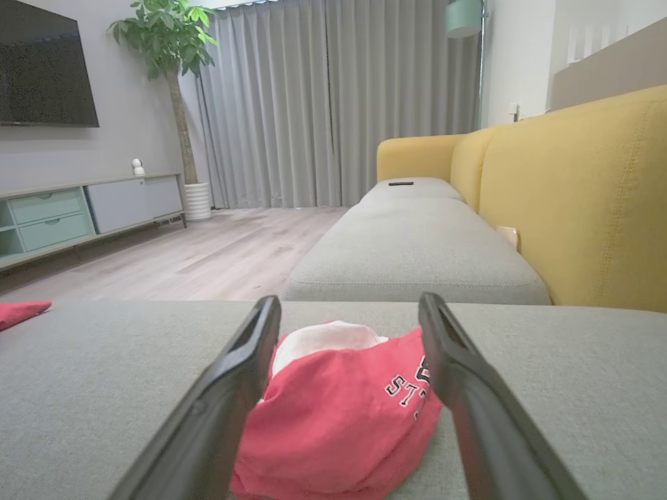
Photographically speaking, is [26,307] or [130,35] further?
[130,35]

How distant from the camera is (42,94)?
2.283 meters

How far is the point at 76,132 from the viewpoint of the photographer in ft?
8.628

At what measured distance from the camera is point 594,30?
1.500 meters

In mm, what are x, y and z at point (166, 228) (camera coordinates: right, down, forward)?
(-1583, -196, 3313)

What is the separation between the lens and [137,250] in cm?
254.9

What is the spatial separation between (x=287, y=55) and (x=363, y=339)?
4.103 metres

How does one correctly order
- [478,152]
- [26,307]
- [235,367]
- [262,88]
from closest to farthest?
1. [235,367]
2. [26,307]
3. [478,152]
4. [262,88]

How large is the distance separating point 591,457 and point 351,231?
827 mm

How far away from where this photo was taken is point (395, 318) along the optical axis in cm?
44.4

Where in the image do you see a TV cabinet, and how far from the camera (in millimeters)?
(39, 215), 1980 millimeters

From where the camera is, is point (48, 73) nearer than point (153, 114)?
Yes

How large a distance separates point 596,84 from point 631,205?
953 mm

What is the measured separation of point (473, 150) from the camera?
179.4 centimetres

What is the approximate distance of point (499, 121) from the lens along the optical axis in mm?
2571

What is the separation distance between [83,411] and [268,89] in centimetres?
409.5

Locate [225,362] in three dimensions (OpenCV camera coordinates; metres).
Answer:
(-0.026, 0.028, 0.082)

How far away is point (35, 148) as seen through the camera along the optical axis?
2.337 meters
